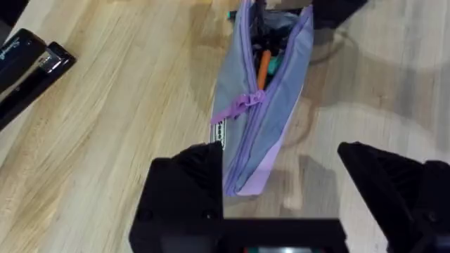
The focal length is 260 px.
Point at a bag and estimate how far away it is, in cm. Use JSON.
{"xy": [252, 111], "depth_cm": 23.6}
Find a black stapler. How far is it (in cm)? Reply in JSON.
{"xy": [35, 62], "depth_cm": 32.2}
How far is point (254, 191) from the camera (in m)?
0.293
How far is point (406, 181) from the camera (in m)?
0.120
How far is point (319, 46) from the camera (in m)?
0.357
